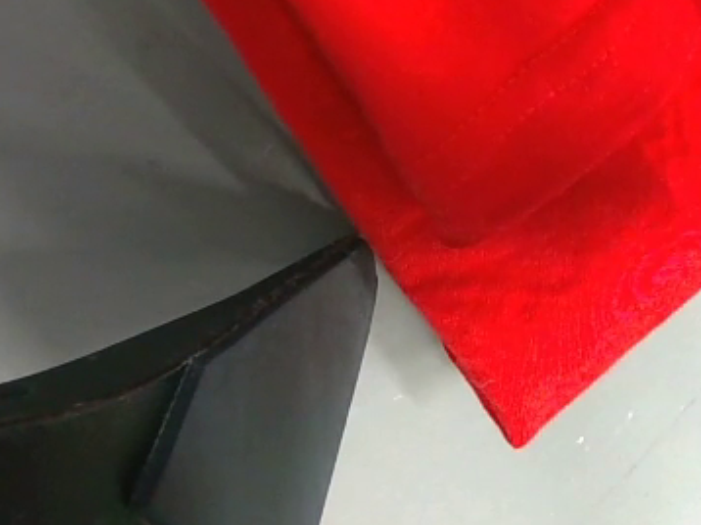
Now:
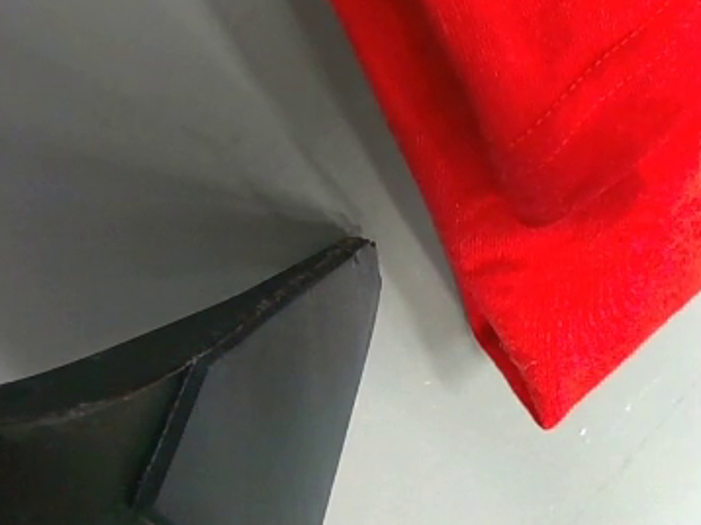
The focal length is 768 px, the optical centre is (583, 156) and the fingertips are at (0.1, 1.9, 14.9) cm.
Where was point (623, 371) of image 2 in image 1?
[610, 381]
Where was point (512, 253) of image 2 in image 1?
[454, 268]
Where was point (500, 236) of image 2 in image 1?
[436, 251]
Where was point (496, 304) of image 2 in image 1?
[442, 321]
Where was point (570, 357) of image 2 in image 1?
[536, 373]
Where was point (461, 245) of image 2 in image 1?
[395, 261]
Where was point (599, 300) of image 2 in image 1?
[569, 311]
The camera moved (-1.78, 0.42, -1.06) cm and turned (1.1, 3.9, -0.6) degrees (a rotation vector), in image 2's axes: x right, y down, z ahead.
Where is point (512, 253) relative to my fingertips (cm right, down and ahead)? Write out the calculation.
In image 1: (454, 268)
Lens distortion: small
Corrected for the turn = (454, 268) rotated by (-1.1, -3.9, 0.6) degrees = (398, 283)
Parallax in x = 398 − 512 = -114 px
Pixels from centre = 398 − 583 = -185 px
Depth = (focal length × move right − pixels from centre × move ahead) ÷ parallax = (768 × (-1.78) − (-185) × (-1.06)) ÷ (-114) = (-1367.04 − 196.1) ÷ (-114) = -1563.14 ÷ (-114) = 13.7 cm
Right of the camera = (x − centre x) × depth ÷ focal length = (512 − 583) × 13.7 ÷ 768 = -1.3 cm
Down from the camera = (y − centre y) × depth ÷ focal length = (253 − 156) × 13.7 ÷ 768 = 1.7 cm
From the fingertips = (right, down, depth) − fingertips = (-1.3, 1.7, 13.7) − (0.1, 1.9, 14.9) = (-1.4, -0.2, -1.2) cm
Between the fingers? yes
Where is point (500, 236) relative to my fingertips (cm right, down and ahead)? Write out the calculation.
In image 1: (436, 251)
Lens distortion: small
Corrected for the turn = (436, 251) rotated by (-1.1, -3.9, 0.6) degrees = (379, 266)
Parallax in x = 379 − 500 = -121 px
Pixels from centre = 379 − 583 = -204 px
Depth = (focal length × move right − pixels from centre × move ahead) ÷ parallax = (768 × (-1.78) − (-204) × (-1.06)) ÷ (-121) = (-1367.04 − 216.24) ÷ (-121) = -1583.28 ÷ (-121) = 13.1 cm
Right of the camera = (x − centre x) × depth ÷ focal length = (500 − 583) × 13.1 ÷ 768 = -1.4 cm
Down from the camera = (y − centre y) × depth ÷ focal length = (236 − 156) × 13.1 ÷ 768 = 1.4 cm
From the fingertips = (right, down, depth) − fingertips = (-1.4, 1.4, 13.1) − (0.1, 1.9, 14.9) = (-1.5, -0.5, -1.8) cm
Between the fingers? maybe
